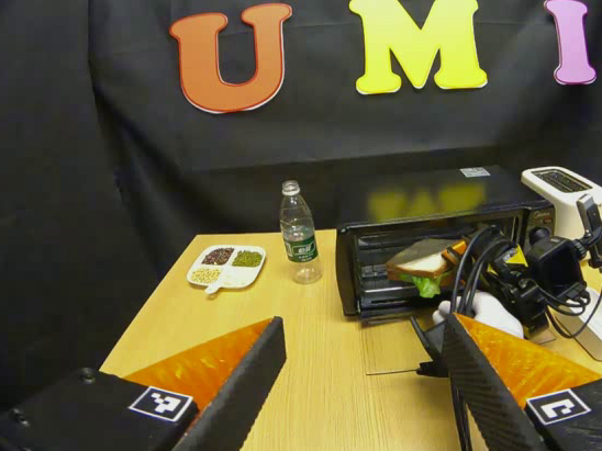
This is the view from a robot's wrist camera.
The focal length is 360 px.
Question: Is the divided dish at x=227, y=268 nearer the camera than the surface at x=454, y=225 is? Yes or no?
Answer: no

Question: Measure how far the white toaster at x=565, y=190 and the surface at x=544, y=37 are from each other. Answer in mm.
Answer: Somewhere around 514 millimetres.

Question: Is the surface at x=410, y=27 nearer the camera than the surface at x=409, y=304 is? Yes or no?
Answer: no

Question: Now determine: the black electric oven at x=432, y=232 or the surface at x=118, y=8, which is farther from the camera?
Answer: I think the surface at x=118, y=8.

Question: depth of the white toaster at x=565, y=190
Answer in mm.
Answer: 497 millimetres or so.

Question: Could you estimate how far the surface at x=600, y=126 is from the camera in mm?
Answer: 674 millimetres.

